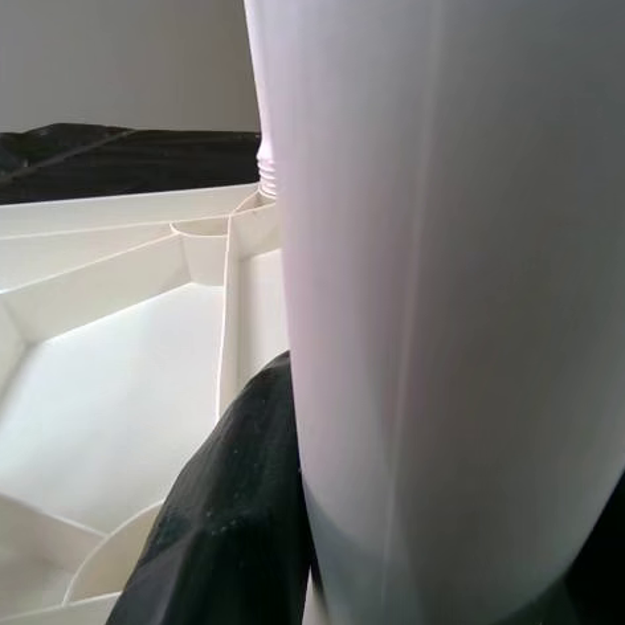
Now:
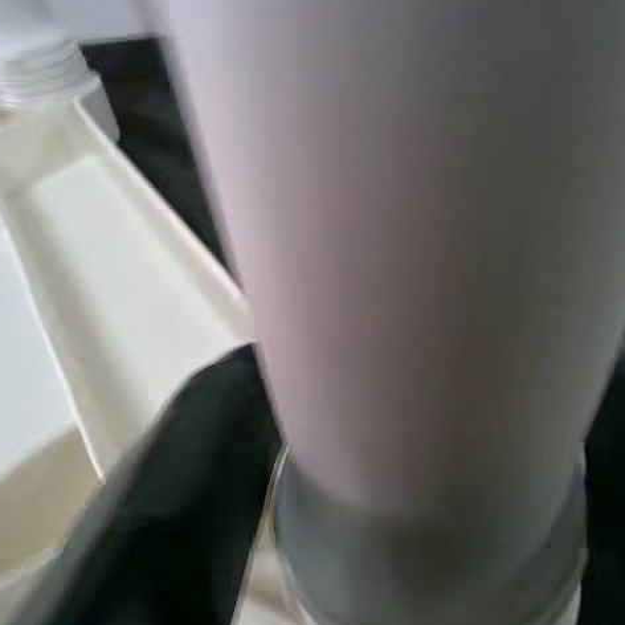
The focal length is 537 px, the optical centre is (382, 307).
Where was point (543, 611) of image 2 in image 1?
out of view
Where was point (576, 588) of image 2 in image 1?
out of view
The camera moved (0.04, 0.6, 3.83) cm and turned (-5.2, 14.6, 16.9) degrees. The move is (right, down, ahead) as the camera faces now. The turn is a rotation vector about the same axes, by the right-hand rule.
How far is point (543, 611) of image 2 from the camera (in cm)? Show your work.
Same point in image 1: out of view, so can't triangulate
Depth by eye ≈ 6.7 cm
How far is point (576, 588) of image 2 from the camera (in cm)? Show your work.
Same point in image 1: out of view, so can't triangulate
Depth by eye ≈ 6.9 cm
